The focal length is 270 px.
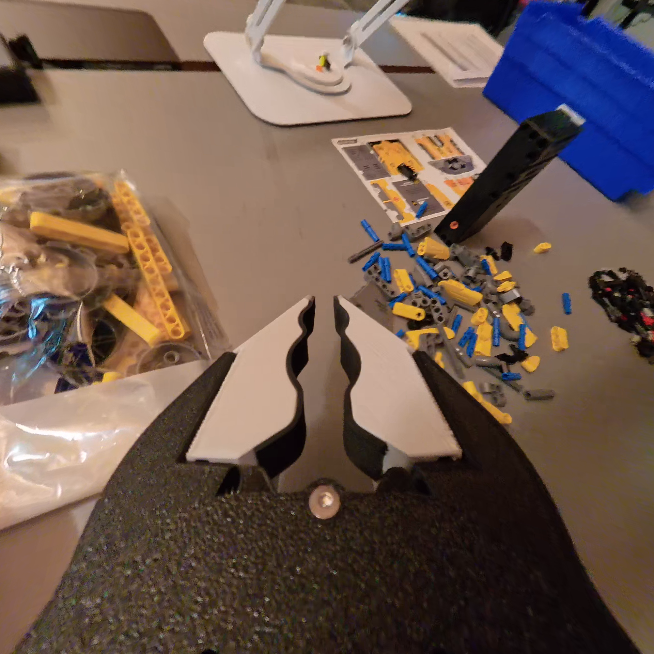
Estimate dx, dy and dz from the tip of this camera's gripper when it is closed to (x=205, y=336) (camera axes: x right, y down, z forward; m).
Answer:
(-0.073, 0.020, 0.013)

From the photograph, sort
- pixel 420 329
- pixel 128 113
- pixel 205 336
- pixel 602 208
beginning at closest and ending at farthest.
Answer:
pixel 205 336
pixel 420 329
pixel 128 113
pixel 602 208

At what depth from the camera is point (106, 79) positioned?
0.25 metres

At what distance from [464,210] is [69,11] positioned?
1.432 ft

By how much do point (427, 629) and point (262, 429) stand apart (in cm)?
4.6

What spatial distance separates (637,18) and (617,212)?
5462mm

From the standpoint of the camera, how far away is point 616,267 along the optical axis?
328 millimetres

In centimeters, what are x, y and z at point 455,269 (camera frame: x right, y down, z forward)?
(12.1, -5.4, 25.8)

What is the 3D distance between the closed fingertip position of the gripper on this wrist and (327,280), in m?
0.07

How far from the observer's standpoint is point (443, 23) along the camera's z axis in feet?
1.81

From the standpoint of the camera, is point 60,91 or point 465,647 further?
point 60,91

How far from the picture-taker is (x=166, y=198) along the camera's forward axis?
210mm

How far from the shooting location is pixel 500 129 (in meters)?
0.41

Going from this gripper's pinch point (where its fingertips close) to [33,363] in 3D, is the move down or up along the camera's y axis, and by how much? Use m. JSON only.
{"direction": "down", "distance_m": 0.031}

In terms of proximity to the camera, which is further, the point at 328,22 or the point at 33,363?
the point at 328,22

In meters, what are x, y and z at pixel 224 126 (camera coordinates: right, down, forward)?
(-0.098, -0.192, 0.262)

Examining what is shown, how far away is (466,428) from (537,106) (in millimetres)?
559

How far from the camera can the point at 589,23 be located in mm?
453

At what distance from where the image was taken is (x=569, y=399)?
0.738ft

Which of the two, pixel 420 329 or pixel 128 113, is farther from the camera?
pixel 128 113

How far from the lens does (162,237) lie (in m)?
0.18

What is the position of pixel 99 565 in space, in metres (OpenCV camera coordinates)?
(-0.039, 0.041, 0.047)

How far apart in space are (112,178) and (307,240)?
0.13m

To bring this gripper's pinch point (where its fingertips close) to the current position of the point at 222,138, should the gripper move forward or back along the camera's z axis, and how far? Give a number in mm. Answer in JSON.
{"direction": "forward", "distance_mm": 102}

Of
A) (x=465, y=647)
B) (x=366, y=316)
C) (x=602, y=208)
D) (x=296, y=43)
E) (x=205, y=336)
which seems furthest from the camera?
(x=602, y=208)

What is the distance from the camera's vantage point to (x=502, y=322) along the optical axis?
235 millimetres

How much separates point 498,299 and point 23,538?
33.2 centimetres
